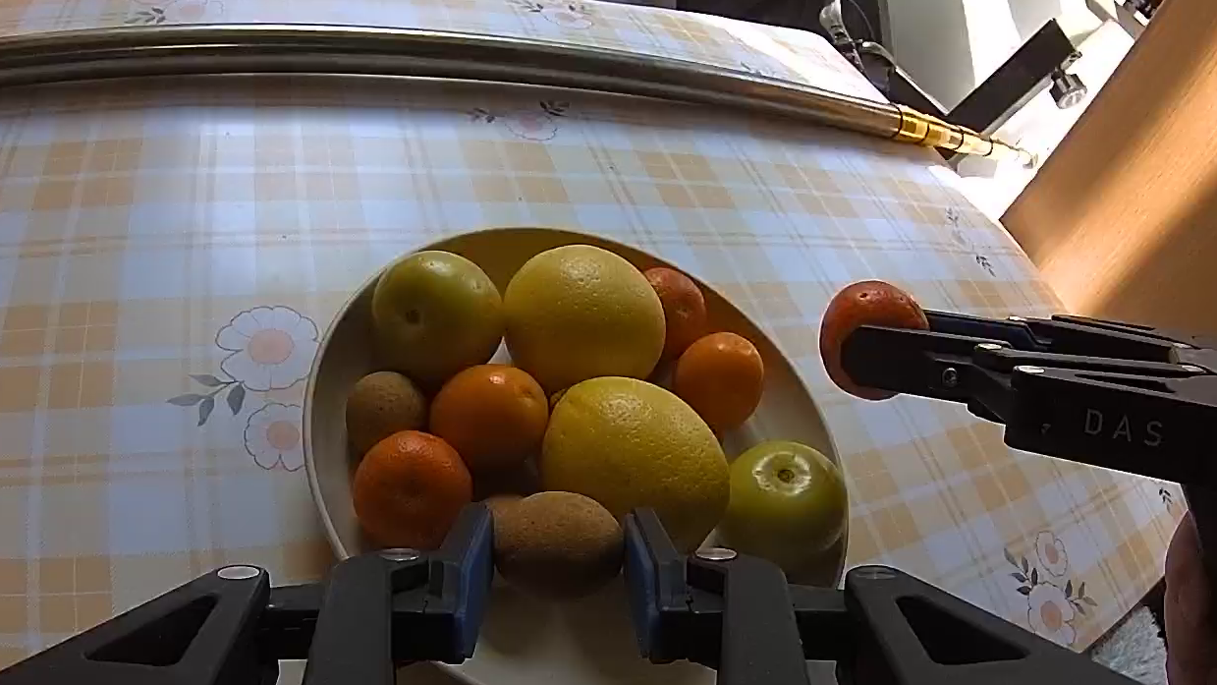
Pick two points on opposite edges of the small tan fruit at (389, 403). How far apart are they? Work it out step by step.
Actual size ≈ 2.6 cm
Edges: (346, 422), (419, 391)
Apparent size = √((419 − 346)² + (422 − 391)²) = 79 px
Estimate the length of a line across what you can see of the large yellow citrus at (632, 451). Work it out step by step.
Actual size ≈ 6.0 cm
Edges: (551, 414), (728, 495)
Apparent size = √((728 − 551)² + (495 − 414)²) = 195 px
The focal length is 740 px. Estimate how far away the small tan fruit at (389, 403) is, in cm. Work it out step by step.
Distance = focal length × actual size ÷ apparent size = 740 × 2.6 ÷ 79 = 24.4 cm
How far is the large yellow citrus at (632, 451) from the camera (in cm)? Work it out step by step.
Distance = focal length × actual size ÷ apparent size = 740 × 6.0 ÷ 195 = 22.8 cm
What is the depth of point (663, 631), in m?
0.101
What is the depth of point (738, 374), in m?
0.273
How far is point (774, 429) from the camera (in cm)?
29.6
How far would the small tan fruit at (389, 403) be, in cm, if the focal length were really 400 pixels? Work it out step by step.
Distance = focal length × actual size ÷ apparent size = 400 × 2.6 ÷ 79 = 13.2 cm
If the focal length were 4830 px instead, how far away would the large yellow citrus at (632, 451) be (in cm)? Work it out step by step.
Distance = focal length × actual size ÷ apparent size = 4830 × 6.0 ÷ 195 = 148.6 cm
